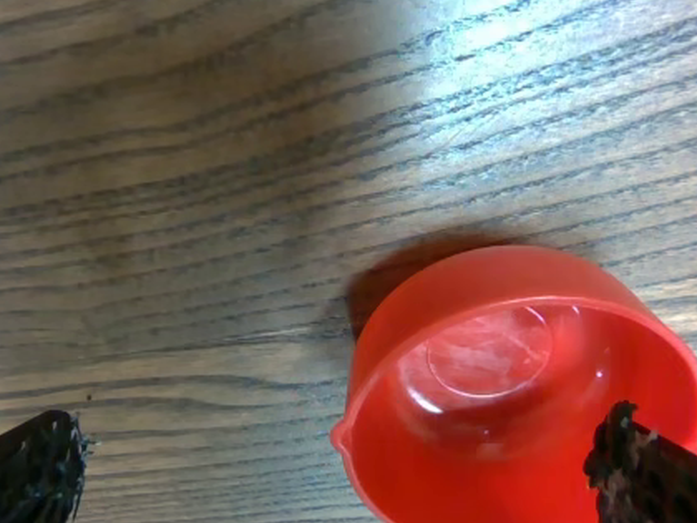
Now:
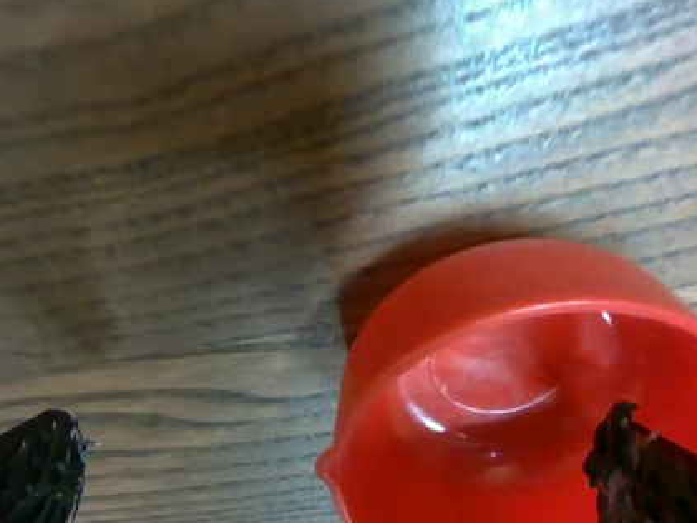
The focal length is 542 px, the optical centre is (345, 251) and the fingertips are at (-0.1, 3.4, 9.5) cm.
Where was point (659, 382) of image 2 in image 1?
[621, 371]
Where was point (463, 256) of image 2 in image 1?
[455, 260]
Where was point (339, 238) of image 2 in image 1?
[347, 244]
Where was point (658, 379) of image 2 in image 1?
[620, 368]
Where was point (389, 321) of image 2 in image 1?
[391, 315]
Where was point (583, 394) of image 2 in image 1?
[558, 380]
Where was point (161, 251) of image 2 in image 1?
[195, 255]
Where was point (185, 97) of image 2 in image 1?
[218, 123]
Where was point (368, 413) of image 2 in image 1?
[373, 395]
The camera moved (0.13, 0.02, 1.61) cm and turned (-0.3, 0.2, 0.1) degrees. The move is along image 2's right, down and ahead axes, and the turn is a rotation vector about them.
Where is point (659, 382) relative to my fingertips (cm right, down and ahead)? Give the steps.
Match in image 1: (621, 371)
Lens distortion: small
Without the rotation = (621, 371) rotated by (0.3, -0.2, -0.1) degrees = (619, 367)
Parallax in x = 619 - 659 = -40 px
Pixels from centre = 619 - 345 = 274 px
Depth = (focal length * move right - pixels from centre * move ahead) / parallax = (542 * 0.13 - 274 * 1.61) / (-40) = (70.46 - 441.14) / (-40) = -370.68 / (-40) = 9.3 cm
Right of the camera = (x - centre x) * depth / focal length = (659 - 345) * 9.3 / 542 = 5.4 cm
Down from the camera = (y - centre y) * depth / focal length = (382 - 251) * 9.3 / 542 = 2.2 cm
Offset = (right, down, depth) - fingertips = (5.4, 2.2, 9.3) - (-0.1, 3.4, 9.5) = (5.5, -1.2, -0.2) cm
If I closed now, would that point be between the fingertips? no
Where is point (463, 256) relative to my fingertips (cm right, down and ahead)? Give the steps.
Match in image 1: (455, 260)
Lens distortion: small, but there's too little parallax to triangulate reliably
Depth by eye: about 9.3 cm
Right of the camera = (x - centre x) * depth / focal length = (463 - 345) * 9.3 / 542 = 2.0 cm
Down from the camera = (y - centre y) * depth / focal length = (256 - 251) * 9.3 / 542 = 0.1 cm
Offset = (right, down, depth) - fingertips = (2.0, 0.1, 9.3) - (-0.1, 3.4, 9.5) = (2.1, -3.3, -0.2) cm
If I closed now, would that point be between the fingertips? no
